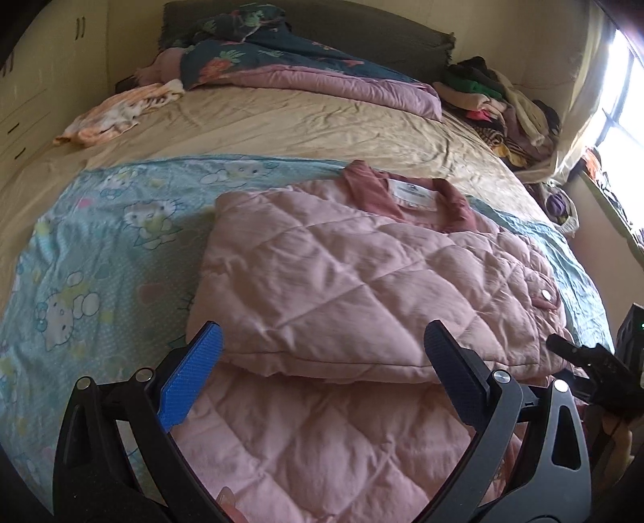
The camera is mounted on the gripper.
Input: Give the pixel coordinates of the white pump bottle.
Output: Can't see any white pump bottle
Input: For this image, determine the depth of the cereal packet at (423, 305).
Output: Cereal packet not found
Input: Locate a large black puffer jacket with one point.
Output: No large black puffer jacket in this image
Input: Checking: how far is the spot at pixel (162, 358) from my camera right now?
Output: 18 centimeters
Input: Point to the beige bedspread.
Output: (282, 125)
